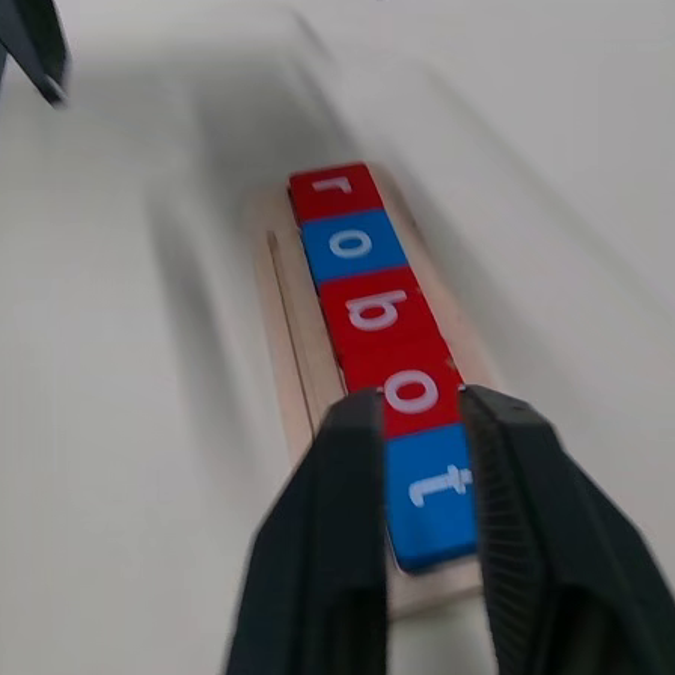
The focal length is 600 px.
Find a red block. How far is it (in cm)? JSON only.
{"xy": [330, 192], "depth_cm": 19.6}
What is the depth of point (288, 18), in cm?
30.8
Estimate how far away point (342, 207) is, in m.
0.19
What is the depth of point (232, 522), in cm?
14.6
